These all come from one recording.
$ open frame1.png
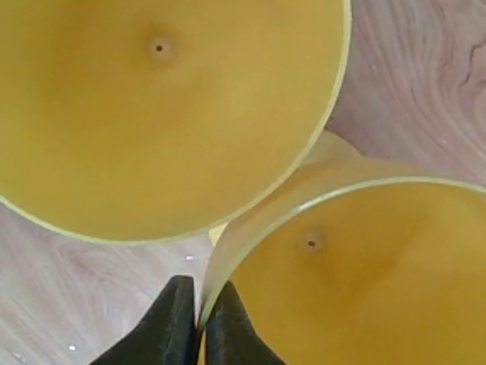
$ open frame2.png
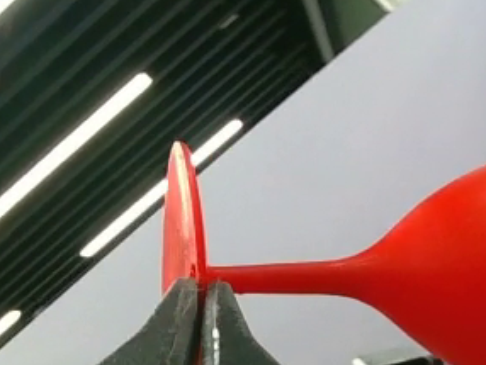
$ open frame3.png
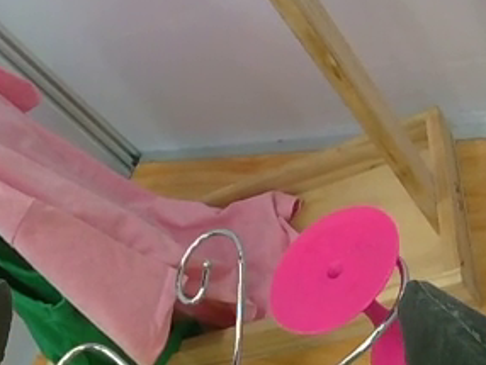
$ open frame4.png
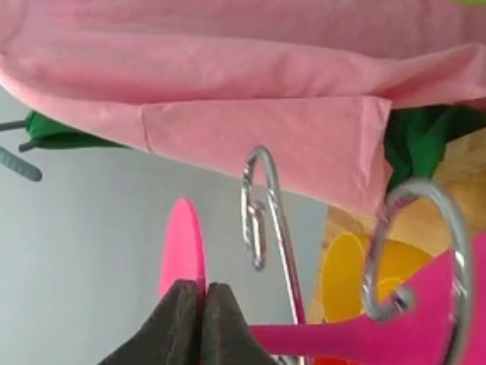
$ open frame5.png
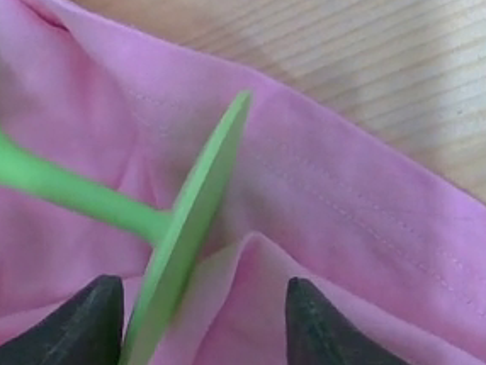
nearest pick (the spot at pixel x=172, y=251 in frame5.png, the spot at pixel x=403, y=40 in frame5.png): the spot at pixel x=172, y=251 in frame5.png
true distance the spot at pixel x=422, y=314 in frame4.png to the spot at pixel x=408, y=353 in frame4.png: 0.9 cm
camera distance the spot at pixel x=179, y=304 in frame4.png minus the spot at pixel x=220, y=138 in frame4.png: -35.1 cm
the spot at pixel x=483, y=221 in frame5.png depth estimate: 16.2 cm
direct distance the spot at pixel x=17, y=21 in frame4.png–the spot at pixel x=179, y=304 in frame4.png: 44.7 cm
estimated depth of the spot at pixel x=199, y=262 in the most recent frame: 18.0 cm
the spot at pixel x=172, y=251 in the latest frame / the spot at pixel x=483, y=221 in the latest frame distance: 7.6 cm
